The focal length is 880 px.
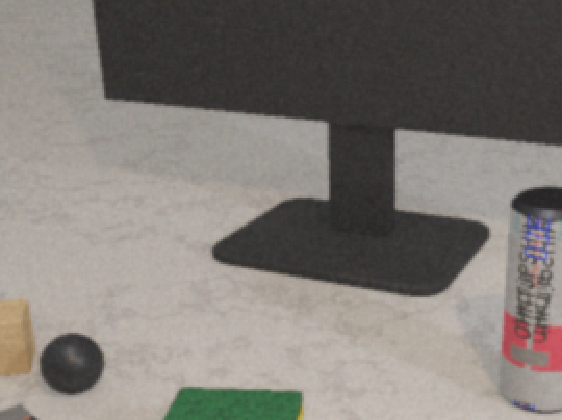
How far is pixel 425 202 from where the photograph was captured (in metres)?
0.913

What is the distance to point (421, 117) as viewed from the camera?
2.399 ft

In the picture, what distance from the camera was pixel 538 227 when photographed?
488 millimetres

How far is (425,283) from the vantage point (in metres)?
0.697

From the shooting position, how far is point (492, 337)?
2.052ft

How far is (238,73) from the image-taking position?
80.4 cm

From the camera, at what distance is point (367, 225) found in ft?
2.623

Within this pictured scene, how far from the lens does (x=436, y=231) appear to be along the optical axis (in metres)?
0.805
